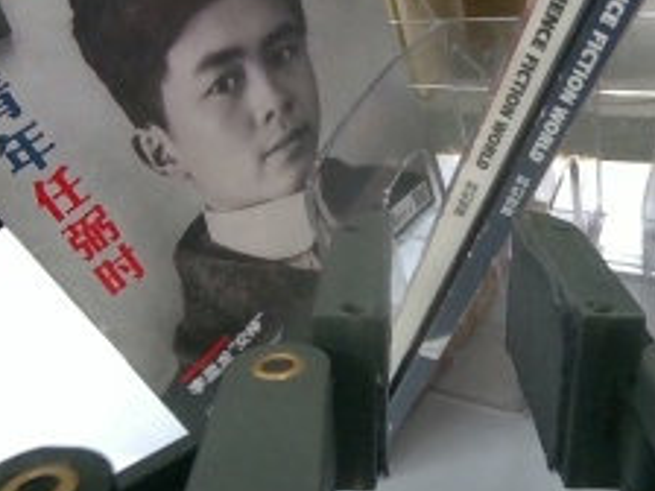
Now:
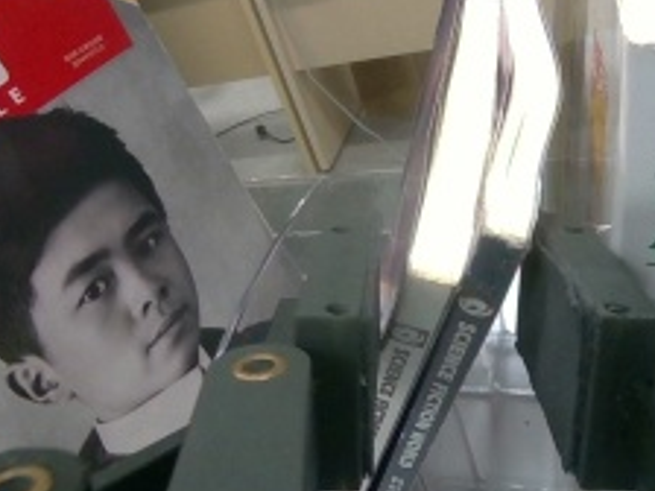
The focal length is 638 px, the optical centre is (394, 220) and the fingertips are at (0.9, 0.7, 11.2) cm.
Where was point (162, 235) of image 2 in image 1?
[298, 50]
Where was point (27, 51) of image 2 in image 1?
out of view
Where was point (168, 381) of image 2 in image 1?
[277, 193]
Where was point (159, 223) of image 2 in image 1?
[297, 37]
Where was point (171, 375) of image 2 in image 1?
[281, 188]
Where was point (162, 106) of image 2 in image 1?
out of view
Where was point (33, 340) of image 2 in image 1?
[160, 112]
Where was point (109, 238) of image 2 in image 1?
[247, 38]
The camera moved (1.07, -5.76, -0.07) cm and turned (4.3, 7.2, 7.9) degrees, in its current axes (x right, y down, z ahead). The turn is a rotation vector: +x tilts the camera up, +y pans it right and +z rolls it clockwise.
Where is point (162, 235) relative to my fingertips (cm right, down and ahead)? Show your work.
Same point in image 1: (298, 50)
Lens distortion: small
Corrected for the turn = (298, 50) rotated by (-4.3, -7.2, -7.9) degrees = (197, 117)
Parallax in y = 117 − 235 = -118 px
Pixels from centre = 117 − 220 = -103 px
Depth = (focal length × move down − pixels from centre × move ahead) / parallax = (638 × (-5.76) − (-103) × (-0.07)) / (-118) = (-3674.88 − 7.21) / (-118) = -3682.09 / (-118) = 31.2 cm
Right of the camera = (x − centre x) × depth / focal length = (162 − 394) × 31.2 / 638 = -11.3 cm
Down from the camera = (y − centre y) × depth / focal length = (235 − 220) × 31.2 / 638 = 0.7 cm
From the fingertips = (right, down, depth) − fingertips = (-11.3, 0.7, 31.2) − (0.9, 0.7, 11.2) = (-12.2, 0.0, 20.0) cm
Between the fingers? no
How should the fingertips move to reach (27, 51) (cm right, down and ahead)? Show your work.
Same point in image 1: out of view, so can't triangulate
Depth by eye ≈ 26.0 cm
Right of the camera ≈ -15.1 cm
Down from the camera ≈ -7.0 cm
From the fingertips = (right, down, depth) − fingertips = (-15.1, -7.0, 26.0) − (0.9, 0.7, 11.2) = (-16.0, -7.7, 14.8) cm
Between the fingers? no
